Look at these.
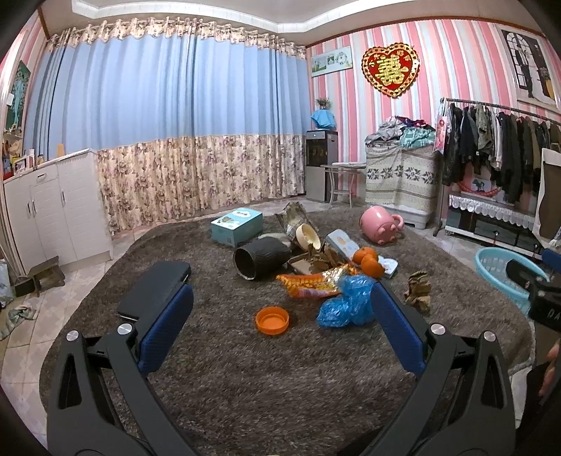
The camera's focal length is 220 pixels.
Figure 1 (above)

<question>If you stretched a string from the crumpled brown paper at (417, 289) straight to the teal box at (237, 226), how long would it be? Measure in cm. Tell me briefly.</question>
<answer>I'd say 36.3 cm.</answer>
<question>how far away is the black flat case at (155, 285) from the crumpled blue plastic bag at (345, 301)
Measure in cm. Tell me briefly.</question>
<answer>They're about 28.9 cm apart.</answer>
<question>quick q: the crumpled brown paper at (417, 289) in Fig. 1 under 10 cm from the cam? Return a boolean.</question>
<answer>false</answer>
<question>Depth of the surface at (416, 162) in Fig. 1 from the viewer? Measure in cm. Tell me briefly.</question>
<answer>The depth is 174.7 cm.</answer>
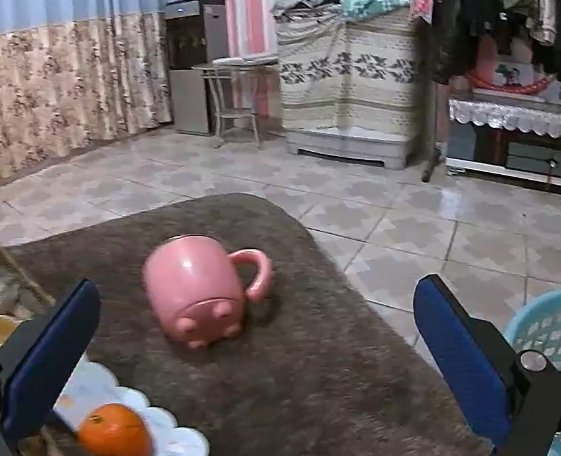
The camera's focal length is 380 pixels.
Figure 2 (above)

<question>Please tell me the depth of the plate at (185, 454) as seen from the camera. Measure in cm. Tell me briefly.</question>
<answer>20.8 cm, roughly.</answer>
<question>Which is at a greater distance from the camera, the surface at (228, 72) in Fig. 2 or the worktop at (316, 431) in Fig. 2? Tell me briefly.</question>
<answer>The surface at (228, 72) in Fig. 2 is farther.</answer>
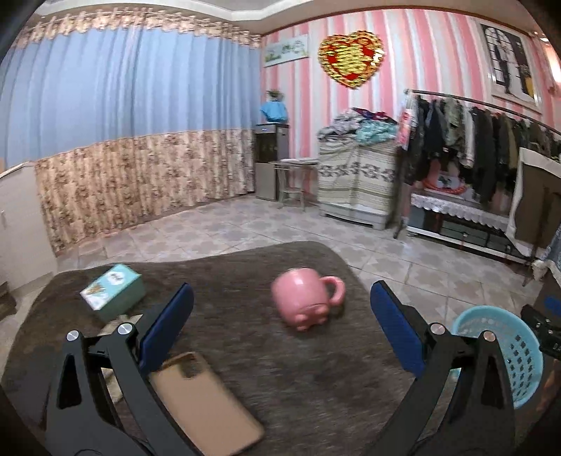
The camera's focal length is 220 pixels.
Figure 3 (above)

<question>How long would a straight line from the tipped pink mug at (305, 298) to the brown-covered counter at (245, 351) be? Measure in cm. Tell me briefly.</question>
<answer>Straight line: 10.8 cm.</answer>
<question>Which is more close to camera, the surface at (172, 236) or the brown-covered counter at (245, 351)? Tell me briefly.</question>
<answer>The nearer one is the brown-covered counter at (245, 351).</answer>
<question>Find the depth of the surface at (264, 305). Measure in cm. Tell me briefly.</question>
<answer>The surface at (264, 305) sits about 33.2 cm away.</answer>
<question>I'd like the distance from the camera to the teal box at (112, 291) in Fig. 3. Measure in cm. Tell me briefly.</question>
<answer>The depth is 26.6 cm.</answer>
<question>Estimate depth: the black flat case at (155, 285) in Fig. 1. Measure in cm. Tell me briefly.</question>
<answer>Estimated at 30.0 cm.</answer>
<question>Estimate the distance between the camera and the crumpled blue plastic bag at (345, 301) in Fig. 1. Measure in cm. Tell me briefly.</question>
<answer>It's 23.8 cm away.</answer>
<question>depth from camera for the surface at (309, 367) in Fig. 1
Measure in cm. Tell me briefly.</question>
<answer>It's about 18.5 cm away.</answer>
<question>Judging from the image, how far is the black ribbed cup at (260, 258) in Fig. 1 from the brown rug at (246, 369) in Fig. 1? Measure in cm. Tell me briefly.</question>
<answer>17.6 cm</answer>
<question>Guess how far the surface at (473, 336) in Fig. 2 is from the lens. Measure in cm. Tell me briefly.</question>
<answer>Close to 8.3 cm.</answer>
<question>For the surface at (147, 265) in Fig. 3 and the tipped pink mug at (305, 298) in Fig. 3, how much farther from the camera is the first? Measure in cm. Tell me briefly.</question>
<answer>Estimated 13.2 cm.</answer>
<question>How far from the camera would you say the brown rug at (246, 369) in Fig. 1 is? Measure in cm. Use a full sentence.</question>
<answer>The camera is 18.6 cm from the brown rug at (246, 369) in Fig. 1.</answer>
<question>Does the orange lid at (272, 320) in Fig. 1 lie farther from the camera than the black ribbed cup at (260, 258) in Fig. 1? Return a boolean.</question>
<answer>false</answer>
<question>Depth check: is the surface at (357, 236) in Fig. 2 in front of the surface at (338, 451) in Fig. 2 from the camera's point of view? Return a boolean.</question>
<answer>false</answer>
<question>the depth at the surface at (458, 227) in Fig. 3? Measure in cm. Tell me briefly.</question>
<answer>Estimated at 145.0 cm.</answer>
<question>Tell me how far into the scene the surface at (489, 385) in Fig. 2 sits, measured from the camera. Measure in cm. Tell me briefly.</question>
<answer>I'd say 7.1 cm.</answer>
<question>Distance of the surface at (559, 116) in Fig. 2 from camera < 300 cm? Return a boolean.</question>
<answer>true</answer>
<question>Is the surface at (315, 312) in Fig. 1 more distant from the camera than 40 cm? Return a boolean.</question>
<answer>false</answer>
